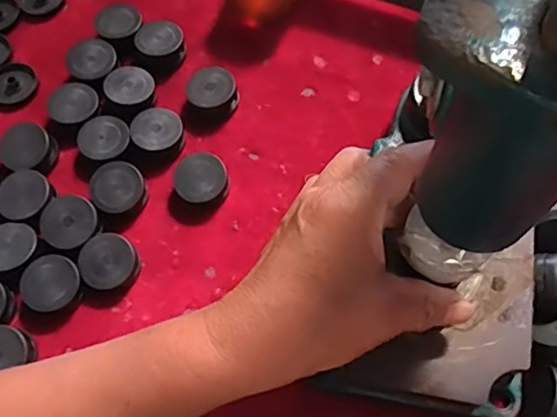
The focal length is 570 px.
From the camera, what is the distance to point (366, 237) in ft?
0.82

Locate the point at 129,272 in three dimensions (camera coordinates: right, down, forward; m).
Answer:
(-0.087, 0.038, 0.334)

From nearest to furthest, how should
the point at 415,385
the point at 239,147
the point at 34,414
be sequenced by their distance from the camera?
1. the point at 34,414
2. the point at 415,385
3. the point at 239,147

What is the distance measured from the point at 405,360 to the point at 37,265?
0.21m

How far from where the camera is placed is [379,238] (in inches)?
10.17

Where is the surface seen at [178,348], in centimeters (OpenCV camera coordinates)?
(-4.2, 6.0, 24.2)

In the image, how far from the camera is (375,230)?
0.839 feet

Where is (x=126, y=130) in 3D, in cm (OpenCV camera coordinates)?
(-9.9, -5.0, 36.9)

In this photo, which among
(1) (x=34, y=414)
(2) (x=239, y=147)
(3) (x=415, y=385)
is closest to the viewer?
(1) (x=34, y=414)

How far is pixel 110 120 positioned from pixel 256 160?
99mm

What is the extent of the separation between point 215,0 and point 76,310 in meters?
0.25

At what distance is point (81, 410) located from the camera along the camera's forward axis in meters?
0.24

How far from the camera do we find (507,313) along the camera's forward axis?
0.30 m

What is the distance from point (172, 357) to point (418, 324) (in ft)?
0.37

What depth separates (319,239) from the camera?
0.24 m

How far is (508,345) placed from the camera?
0.30 meters

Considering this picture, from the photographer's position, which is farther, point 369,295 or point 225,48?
point 225,48

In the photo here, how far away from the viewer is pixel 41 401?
240mm

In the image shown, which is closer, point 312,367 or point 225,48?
point 312,367

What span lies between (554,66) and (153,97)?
0.967 feet

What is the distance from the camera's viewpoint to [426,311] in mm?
266
